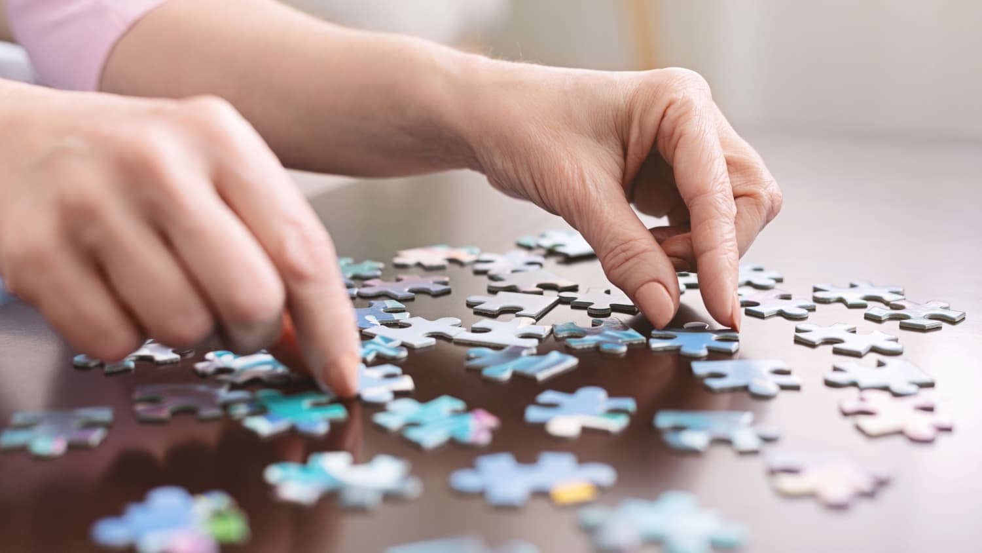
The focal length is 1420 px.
the spot at (650, 107) compared to the spot at (616, 470), nearer:
The spot at (616, 470)
distance from the spot at (18, 472) to the spot at (105, 156):
0.072 m
the jigsaw puzzle piece at (289, 413) depth (from camera):
0.336 m
lens-to-spot at (18, 472) distance:
0.309 m
